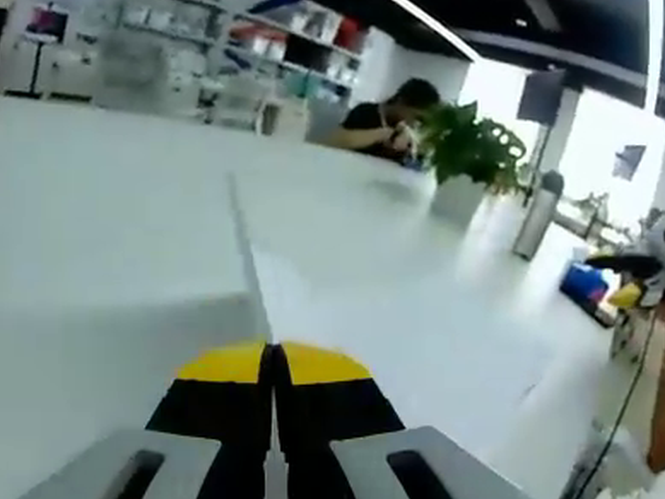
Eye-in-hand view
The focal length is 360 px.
how far past the spot at 81,185 is the spot at 385,72, depth-wise
(Unit: mm) A rough figure will do.
Subtracting the depth of the spot at 81,185 from that of the spot at 385,72 gives 6060mm.

the depth at the spot at 488,453 (mm)? A rough figure will do.
In camera coordinates, the spot at 488,453 has a depth of 255mm.

Between the spot at 549,4 and the spot at 488,453, how far is it (mm)? A rough figure will do.
The actual distance between the spot at 488,453 and the spot at 549,4 is close to 4709mm.

how far between the spot at 190,64 and the spot at 81,185
(Unit: mm) A rough figure will do.
The spot at 81,185 lies at a distance from the spot at 190,64 of about 4817mm.

How far do you reckon the spot at 385,72 is from the spot at 392,479 (mm)? A rough figure will do.
The distance separating the spot at 385,72 and the spot at 392,479 is roughly 7369mm.

How far does the spot at 549,4 lie from the point of view of this shot (mm)? A rough figure will do.
In camera coordinates, the spot at 549,4 has a depth of 2969mm.

Need the closer of the spot at 47,146 and the spot at 392,479 to the camera.
Between the spot at 47,146 and the spot at 392,479, the one more in the foreground is the spot at 392,479.

